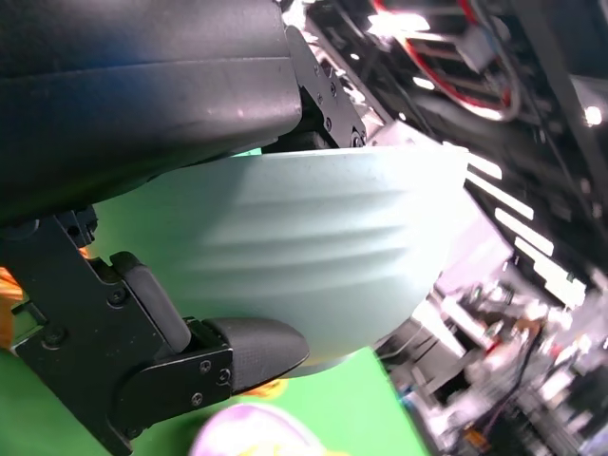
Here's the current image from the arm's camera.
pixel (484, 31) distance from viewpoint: 11.4 feet.
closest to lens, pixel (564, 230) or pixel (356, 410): Pixel (356, 410).
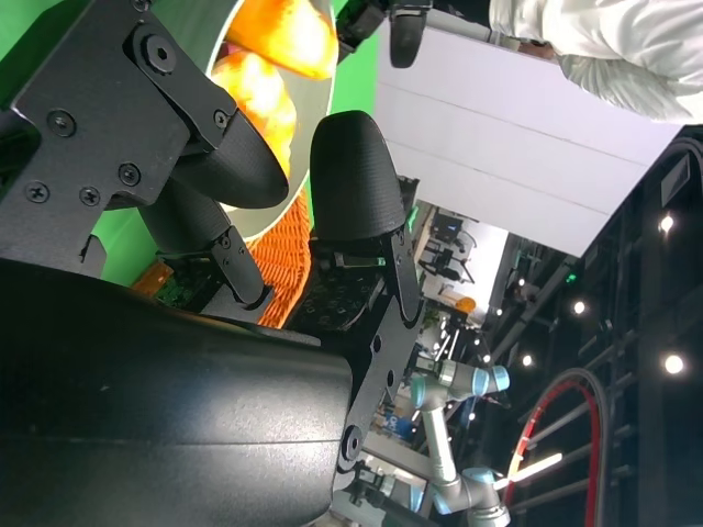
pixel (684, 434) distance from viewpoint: 10.6 feet.
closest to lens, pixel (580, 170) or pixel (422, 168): Pixel (580, 170).
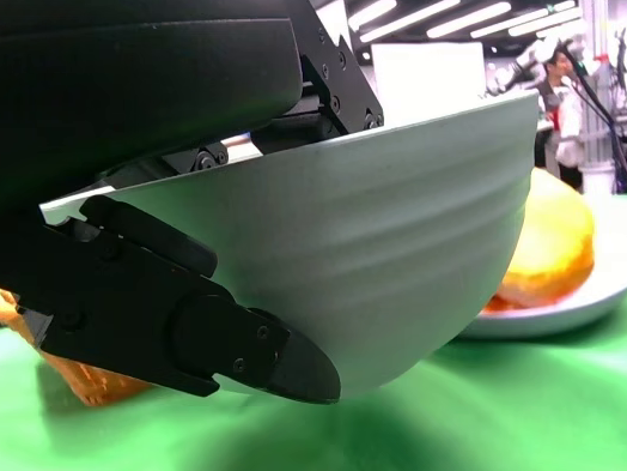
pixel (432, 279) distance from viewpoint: 0.6 feet.
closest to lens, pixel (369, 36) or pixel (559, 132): Pixel (559, 132).
